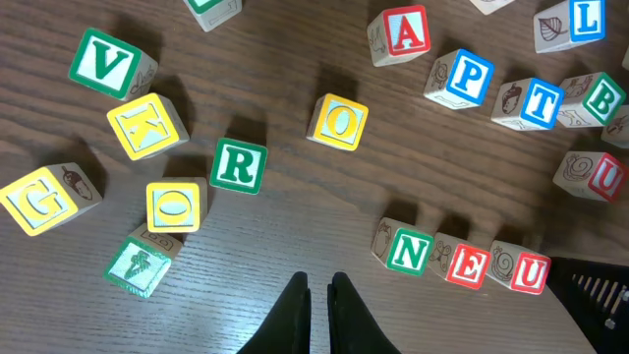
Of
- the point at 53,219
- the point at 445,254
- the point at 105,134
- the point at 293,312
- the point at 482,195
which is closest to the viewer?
the point at 293,312

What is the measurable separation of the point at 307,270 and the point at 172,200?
0.361 ft

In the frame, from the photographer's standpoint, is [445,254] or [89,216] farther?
[445,254]

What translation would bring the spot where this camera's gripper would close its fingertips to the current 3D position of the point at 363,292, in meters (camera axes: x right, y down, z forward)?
(0.037, 0.057, 0.156)

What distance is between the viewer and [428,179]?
0.821 ft

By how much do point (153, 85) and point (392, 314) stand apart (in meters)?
0.245

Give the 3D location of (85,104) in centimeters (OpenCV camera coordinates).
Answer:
(-14.7, -4.6, 20.0)

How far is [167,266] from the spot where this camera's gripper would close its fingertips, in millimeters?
133

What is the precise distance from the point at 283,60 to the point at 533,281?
0.250 m

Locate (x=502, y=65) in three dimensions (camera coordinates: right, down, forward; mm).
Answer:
(147, -89, 251)

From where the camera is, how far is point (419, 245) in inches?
8.73

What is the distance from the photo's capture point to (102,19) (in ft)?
0.646

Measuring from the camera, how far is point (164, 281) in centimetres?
22.3

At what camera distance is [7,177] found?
0.197 m

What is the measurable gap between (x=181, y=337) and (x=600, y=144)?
37.8cm

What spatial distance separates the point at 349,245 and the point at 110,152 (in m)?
0.177

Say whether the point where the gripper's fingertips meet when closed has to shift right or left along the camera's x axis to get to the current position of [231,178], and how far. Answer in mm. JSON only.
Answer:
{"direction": "left", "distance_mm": 51}

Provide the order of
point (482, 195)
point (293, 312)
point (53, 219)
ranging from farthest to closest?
point (482, 195) → point (53, 219) → point (293, 312)

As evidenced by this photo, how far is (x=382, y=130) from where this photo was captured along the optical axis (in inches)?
9.40

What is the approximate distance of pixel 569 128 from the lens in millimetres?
269

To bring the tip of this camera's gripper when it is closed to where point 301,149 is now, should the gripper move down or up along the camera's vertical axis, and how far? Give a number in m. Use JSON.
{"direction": "up", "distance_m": 0.053}

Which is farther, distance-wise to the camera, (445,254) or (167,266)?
(445,254)

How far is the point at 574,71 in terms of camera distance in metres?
0.264

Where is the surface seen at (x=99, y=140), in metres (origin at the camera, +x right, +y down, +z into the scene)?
(-0.140, -0.024, 0.204)

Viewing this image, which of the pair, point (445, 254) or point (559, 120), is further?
point (559, 120)

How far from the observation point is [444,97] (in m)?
0.225

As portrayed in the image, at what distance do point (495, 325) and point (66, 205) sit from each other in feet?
1.101
